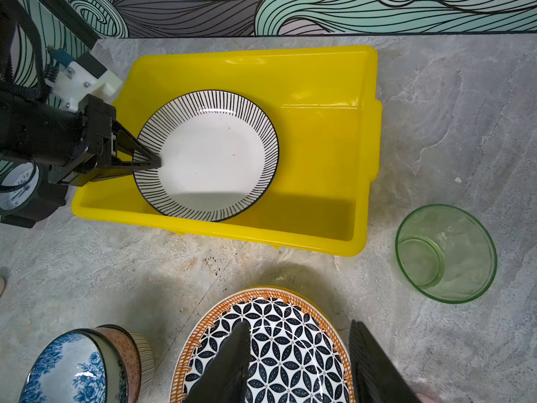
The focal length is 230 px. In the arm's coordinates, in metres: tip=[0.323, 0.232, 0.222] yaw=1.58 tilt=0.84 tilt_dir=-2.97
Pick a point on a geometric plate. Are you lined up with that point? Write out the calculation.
Geometric plate: pixel (273, 349)
Going straight down, the gripper lands at: (327, 308)
Gap right in the image ≈ -0.066 m
Gap up in the image ≈ -0.042 m
Image right, in the arm's axes = (cos(yaw), sin(yaw)) = (cos(1.58), sin(1.58)) = (-0.009, 1.000)
Image up, in the arm's axes = (-sin(yaw), cos(yaw)) = (-1.000, -0.009)
Move = gap right × image right + gap up × image up = -0.066 × (-0.009, 1.000) + (-0.042) × (-1.000, -0.009) = (0.043, -0.066) m
New position = tip + move = (0.323, 0.232) + (0.043, -0.066) = (0.366, 0.166) m
Distance to move = √(0.043² + (-0.066)²) = 0.079 m
Lined up (within 0.02 m)? 0.079 ≥ 0.02, so no
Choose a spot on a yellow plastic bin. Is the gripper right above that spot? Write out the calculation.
Yellow plastic bin: pixel (316, 64)
Going straight down, the gripper lands at: (327, 308)
Gap right in the image ≈ 0.005 m (measured parallel to the ground, though from here the point appears left of the landing spot)
Gap up in the image ≈ 0.289 m
Image right, in the arm's axes = (cos(yaw), sin(yaw)) = (cos(1.58), sin(1.58)) = (-0.009, 1.000)
Image up, in the arm's axes = (-sin(yaw), cos(yaw)) = (-1.000, -0.009)
Move = gap right × image right + gap up × image up = 0.005 × (-0.009, 1.000) + 0.289 × (-1.000, -0.009) = (-0.289, 0.002) m
New position = tip + move = (0.323, 0.232) + (-0.289, 0.002) = (0.034, 0.234) m
Distance to move = √((-0.289)² + 0.002²) = 0.289 m
Lined up (within 0.02 m)? 0.289 ≥ 0.02, so no
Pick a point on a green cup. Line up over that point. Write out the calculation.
Green cup: pixel (446, 253)
Going straight down, the gripper lands at: (327, 308)
Gap right in the image ≈ 0.144 m
Gap up in the image ≈ 0.058 m
Image right, in the arm's axes = (cos(yaw), sin(yaw)) = (cos(1.58), sin(1.58)) = (-0.009, 1.000)
Image up, in the arm's axes = (-sin(yaw), cos(yaw)) = (-1.000, -0.009)
Move = gap right × image right + gap up × image up = 0.144 × (-0.009, 1.000) + 0.058 × (-1.000, -0.009) = (-0.059, 0.143) m
New position = tip + move = (0.323, 0.232) + (-0.059, 0.143) = (0.264, 0.375) m
Distance to move = √((-0.059)² + 0.143²) = 0.155 m
Lined up before moving (within 0.02 m)? 0.155 ≥ 0.02, so no
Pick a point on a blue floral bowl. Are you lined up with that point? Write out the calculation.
Blue floral bowl: pixel (66, 377)
Going straight down, the gripper lands at: (327, 308)
Gap right in the image ≈ -0.295 m
Gap up in the image ≈ -0.065 m
Image right, in the arm's axes = (cos(yaw), sin(yaw)) = (cos(1.58), sin(1.58)) = (-0.009, 1.000)
Image up, in the arm's axes = (-sin(yaw), cos(yaw)) = (-1.000, -0.009)
Move = gap right × image right + gap up × image up = -0.295 × (-0.009, 1.000) + (-0.065) × (-1.000, -0.009) = (0.068, -0.294) m
New position = tip + move = (0.323, 0.232) + (0.068, -0.294) = (0.391, -0.062) m
Distance to move = √(0.068² + (-0.294)²) = 0.302 m
Lined up (within 0.02 m)? 0.302 ≥ 0.02, so no
